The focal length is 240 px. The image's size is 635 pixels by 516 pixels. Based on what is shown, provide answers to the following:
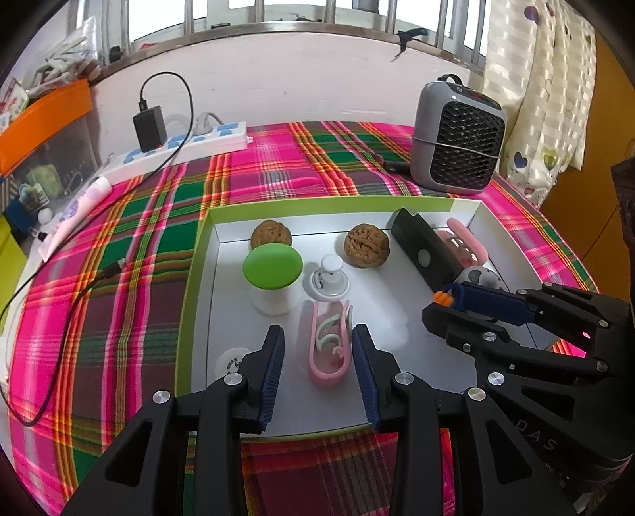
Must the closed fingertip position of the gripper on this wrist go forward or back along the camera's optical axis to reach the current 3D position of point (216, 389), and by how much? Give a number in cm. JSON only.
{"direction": "back", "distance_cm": 6.0}

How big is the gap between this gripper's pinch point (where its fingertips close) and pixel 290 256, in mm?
46

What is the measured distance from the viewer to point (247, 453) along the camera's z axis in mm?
93

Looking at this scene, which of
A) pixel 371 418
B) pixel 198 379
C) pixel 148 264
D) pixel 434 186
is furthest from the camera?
pixel 434 186

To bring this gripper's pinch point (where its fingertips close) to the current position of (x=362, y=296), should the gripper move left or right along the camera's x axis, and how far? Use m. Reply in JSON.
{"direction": "right", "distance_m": 0.029}

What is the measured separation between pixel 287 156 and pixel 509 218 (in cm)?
30.8

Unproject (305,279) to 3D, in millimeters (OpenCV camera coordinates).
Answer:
(-8, 6, 165)

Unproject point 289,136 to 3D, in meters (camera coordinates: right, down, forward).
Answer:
(-0.044, -0.215, 0.349)

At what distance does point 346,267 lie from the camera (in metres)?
0.173

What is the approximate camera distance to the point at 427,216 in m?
0.194

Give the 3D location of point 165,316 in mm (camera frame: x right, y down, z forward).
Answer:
(-103, 32, 140)

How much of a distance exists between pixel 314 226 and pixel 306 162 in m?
0.141

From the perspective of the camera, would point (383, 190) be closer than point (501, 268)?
No

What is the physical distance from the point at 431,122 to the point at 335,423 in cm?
26.5

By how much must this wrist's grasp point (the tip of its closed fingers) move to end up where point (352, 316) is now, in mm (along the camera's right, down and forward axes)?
(22, -6, 18)

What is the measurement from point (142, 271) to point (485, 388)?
23.0cm

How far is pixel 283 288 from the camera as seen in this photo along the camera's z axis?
13.9cm

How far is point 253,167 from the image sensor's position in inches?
10.67

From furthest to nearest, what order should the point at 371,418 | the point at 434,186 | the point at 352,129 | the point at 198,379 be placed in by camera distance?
the point at 352,129, the point at 434,186, the point at 198,379, the point at 371,418

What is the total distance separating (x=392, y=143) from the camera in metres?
0.353

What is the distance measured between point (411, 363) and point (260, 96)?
19.93 inches

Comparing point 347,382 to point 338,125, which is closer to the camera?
point 347,382

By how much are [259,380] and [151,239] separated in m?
0.183

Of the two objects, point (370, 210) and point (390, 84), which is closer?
point (370, 210)

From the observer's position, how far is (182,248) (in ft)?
0.591

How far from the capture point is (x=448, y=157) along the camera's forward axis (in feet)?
0.697

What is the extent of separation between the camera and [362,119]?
47.3 centimetres
